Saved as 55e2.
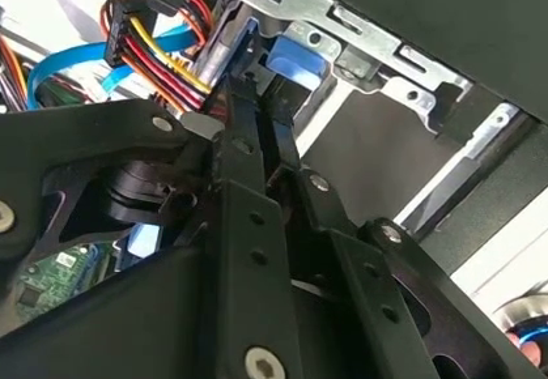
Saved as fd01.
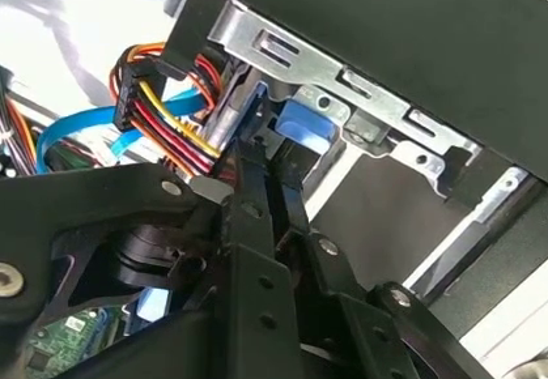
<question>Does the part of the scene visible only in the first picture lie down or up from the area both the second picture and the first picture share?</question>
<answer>down</answer>
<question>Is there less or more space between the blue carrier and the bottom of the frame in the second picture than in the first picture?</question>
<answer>less</answer>
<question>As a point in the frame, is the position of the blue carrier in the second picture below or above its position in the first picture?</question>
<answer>below</answer>
